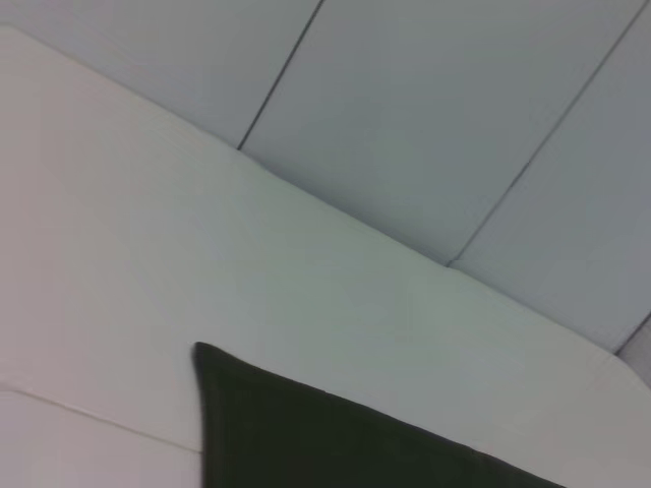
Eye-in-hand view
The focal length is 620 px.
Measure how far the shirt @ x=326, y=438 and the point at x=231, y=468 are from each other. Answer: The shirt @ x=326, y=438 and the point at x=231, y=468 sit about 8.6cm from each other.
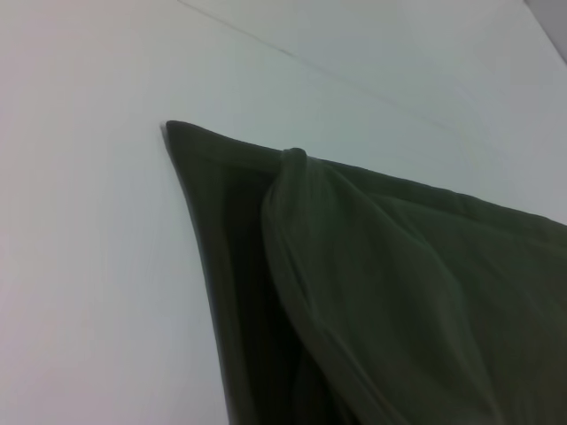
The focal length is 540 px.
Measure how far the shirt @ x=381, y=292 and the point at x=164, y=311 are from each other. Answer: The shirt @ x=381, y=292 and the point at x=164, y=311 sit about 12.9cm from each other.
